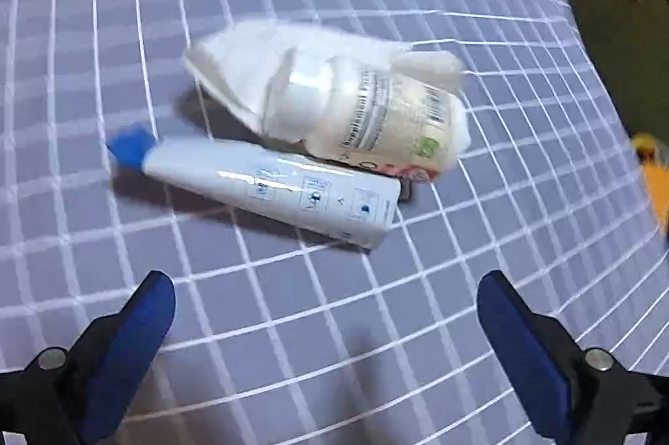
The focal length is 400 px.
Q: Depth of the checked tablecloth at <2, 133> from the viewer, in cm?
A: ~15cm
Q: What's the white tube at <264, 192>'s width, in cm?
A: ~3cm
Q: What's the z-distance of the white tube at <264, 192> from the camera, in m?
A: ~0.15m
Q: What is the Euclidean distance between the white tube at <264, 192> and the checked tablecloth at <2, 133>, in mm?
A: ~134mm
